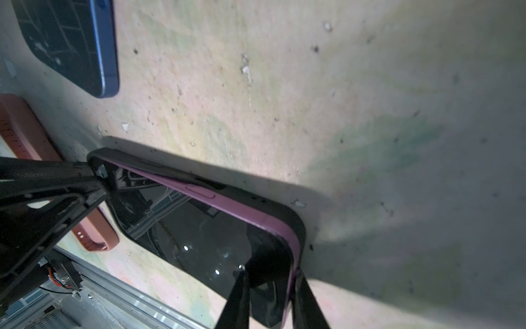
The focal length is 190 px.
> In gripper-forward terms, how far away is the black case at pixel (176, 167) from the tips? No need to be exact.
Depth-wise, along the approach, the black case at pixel (176, 167) lies in front of the fingers by 4 centimeters.
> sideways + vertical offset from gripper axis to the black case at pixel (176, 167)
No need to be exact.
The sideways and vertical offset from the gripper's axis to the black case at pixel (176, 167) is 5 centimeters left and 4 centimeters up.
